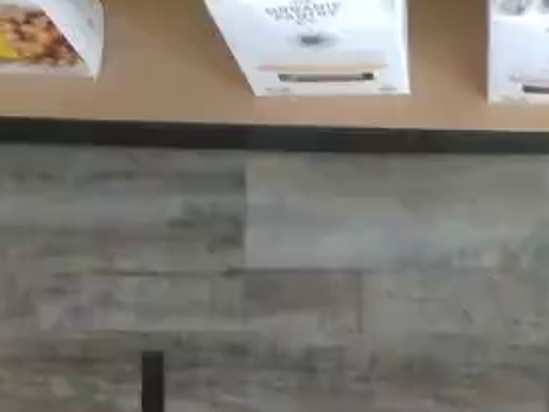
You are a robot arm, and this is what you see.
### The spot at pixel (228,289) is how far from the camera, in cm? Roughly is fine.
99 cm

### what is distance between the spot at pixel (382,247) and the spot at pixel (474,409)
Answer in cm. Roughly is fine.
15 cm

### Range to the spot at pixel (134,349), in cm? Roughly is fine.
99 cm

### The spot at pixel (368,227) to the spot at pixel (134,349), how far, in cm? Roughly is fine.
21 cm

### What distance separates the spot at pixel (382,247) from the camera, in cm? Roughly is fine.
97 cm

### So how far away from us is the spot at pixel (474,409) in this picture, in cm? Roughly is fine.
93 cm

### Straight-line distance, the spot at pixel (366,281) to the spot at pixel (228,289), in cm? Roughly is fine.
11 cm

